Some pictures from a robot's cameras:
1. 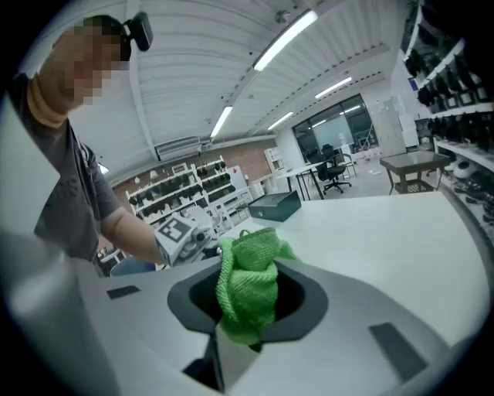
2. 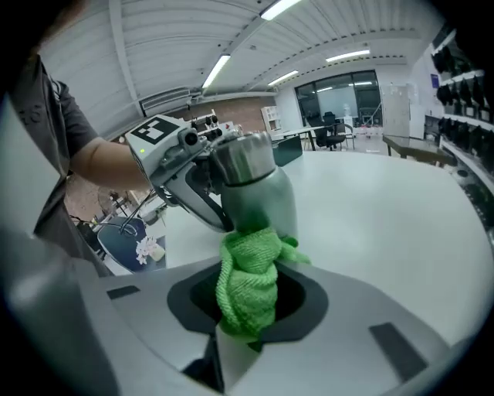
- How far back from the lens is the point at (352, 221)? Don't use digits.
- Thirteen centimetres.
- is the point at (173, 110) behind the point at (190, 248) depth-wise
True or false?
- True.
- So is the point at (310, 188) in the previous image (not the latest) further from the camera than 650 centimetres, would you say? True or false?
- False.
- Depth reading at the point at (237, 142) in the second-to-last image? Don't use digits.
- Four hundred fifty-two centimetres.
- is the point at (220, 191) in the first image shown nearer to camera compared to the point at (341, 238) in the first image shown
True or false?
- False.
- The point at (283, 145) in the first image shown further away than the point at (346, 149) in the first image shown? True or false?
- True.
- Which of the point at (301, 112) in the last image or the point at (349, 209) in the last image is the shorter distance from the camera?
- The point at (349, 209) in the last image.
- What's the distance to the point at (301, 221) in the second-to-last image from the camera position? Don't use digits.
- Thirty-nine centimetres.
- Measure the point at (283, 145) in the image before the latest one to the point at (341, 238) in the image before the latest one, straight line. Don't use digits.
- Six hundred centimetres.
